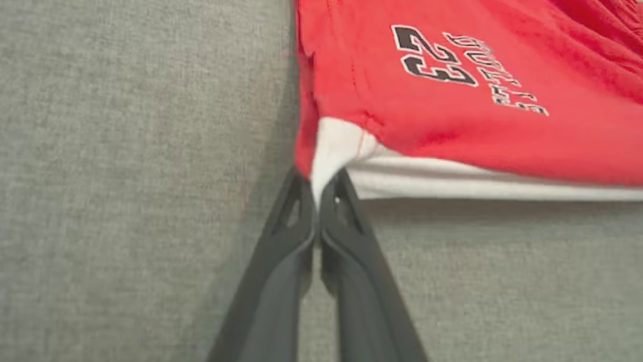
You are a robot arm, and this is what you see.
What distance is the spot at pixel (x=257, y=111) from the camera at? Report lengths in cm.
roughly 14.4 centimeters
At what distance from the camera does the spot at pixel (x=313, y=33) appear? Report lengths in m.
roughly 0.166 meters
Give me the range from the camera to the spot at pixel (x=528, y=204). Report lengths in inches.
roughly 7.7 inches
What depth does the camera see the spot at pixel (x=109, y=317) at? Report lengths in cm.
roughly 10.4 centimeters
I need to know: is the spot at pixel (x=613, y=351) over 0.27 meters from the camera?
no
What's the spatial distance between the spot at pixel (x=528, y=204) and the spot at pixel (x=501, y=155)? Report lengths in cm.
roughly 4.7 centimeters
